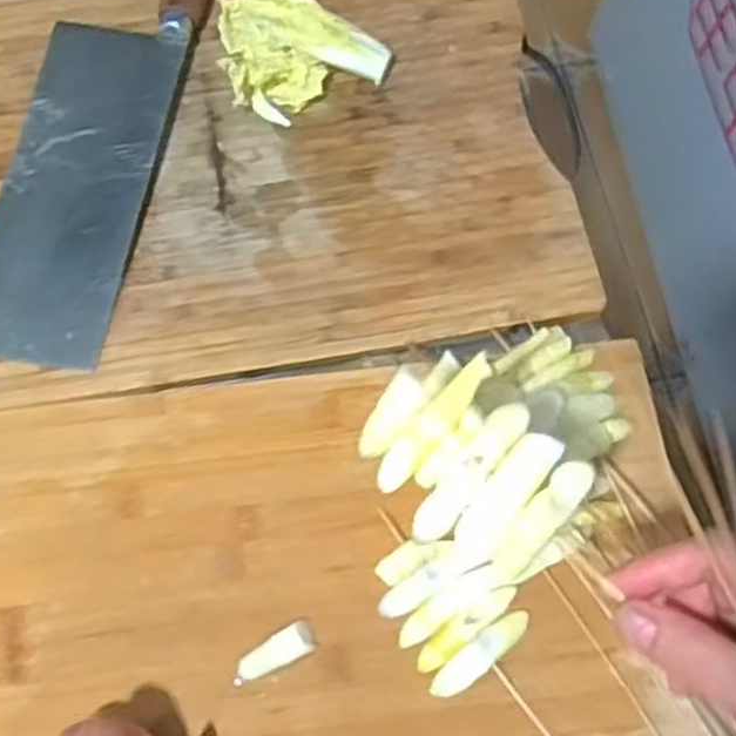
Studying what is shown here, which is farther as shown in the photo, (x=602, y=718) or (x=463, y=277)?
(x=463, y=277)

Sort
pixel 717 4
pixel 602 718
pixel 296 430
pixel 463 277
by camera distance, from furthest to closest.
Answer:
pixel 717 4 → pixel 463 277 → pixel 296 430 → pixel 602 718

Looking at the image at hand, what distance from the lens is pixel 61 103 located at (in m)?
0.56

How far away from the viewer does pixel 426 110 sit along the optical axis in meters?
0.59

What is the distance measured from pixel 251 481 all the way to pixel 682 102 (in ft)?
3.40

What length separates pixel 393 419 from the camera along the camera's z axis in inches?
14.01

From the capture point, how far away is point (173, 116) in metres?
0.58

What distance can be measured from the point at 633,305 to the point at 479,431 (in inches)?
47.97

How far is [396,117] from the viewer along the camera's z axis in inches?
23.11

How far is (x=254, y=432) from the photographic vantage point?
1.651ft

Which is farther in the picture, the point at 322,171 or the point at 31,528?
the point at 322,171

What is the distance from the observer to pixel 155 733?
0.44 meters

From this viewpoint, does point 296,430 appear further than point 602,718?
Yes

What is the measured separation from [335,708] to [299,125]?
0.36 m

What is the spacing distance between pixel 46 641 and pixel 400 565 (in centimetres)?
18.7

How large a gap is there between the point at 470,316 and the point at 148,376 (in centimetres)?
19.0

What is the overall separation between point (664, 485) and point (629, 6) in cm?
115.7

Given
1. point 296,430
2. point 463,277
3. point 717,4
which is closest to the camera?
point 296,430

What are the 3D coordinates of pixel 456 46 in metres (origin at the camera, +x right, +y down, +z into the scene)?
(0.059, -0.215, 0.605)

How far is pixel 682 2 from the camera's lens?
4.147 ft

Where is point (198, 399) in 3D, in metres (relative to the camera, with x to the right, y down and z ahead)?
(-0.096, 0.018, 0.511)

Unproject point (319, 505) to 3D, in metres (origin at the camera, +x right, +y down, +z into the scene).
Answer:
(-0.026, 0.074, 0.487)

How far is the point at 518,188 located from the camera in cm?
56.4
